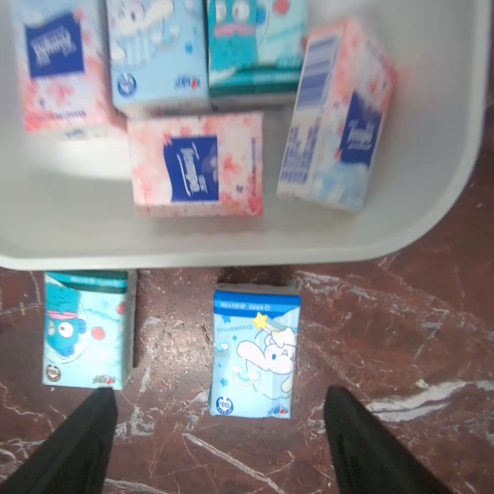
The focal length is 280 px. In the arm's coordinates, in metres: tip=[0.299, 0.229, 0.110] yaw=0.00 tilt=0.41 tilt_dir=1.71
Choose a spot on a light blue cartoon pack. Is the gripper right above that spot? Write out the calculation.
Light blue cartoon pack: pixel (257, 313)
Where the gripper would land: (227, 326)
Error right in the picture: about 0.018 m
Error up in the picture: about 0.008 m
Picture right, in the arm's axes = (cos(yaw), sin(yaw)) = (cos(0.00), sin(0.00)) = (1.000, 0.000)
Picture up, in the arm's axes = (-sin(yaw), cos(yaw)) = (0.000, 1.000)
Move = error right * picture right + error up * picture up = 0.018 * (1.000, 0.000) + 0.008 * (0.000, 1.000) = (0.018, 0.008) m
Target = tip + move = (0.299, 0.229) + (0.018, 0.008) = (0.317, 0.237) m
Distance to move = sqrt(0.018^2 + 0.008^2) = 0.01970 m
Lined up (within 0.02 m)? 0.01970 < 0.02, so yes
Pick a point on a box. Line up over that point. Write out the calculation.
Box: pixel (347, 83)
Where the gripper would land: (227, 326)
Error right in the picture: about 0.054 m
Error up in the picture: about 0.116 m
Picture right, in the arm's axes = (cos(yaw), sin(yaw)) = (cos(0.00), sin(0.00)) = (1.000, 0.000)
Picture up, in the arm's axes = (-sin(yaw), cos(yaw)) = (0.000, 1.000)
Move = error right * picture right + error up * picture up = 0.054 * (1.000, 0.000) + 0.116 * (0.000, 1.000) = (0.054, 0.116) m
Target = tip + move = (0.299, 0.229) + (0.054, 0.116) = (0.353, 0.345) m
Distance to move = sqrt(0.054^2 + 0.116^2) = 0.128 m
Lined up before moving (within 0.02 m)? 0.128 >= 0.02, so no
